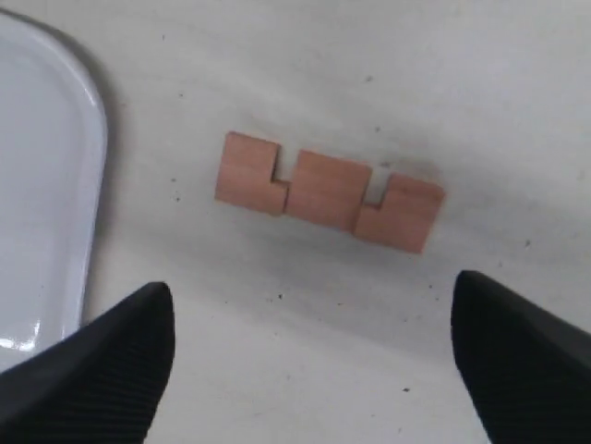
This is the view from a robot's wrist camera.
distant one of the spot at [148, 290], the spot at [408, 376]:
spot at [408, 376]
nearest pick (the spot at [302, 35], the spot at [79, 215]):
spot at [302, 35]
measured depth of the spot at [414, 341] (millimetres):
179
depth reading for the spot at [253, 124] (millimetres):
154
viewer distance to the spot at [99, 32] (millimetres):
149
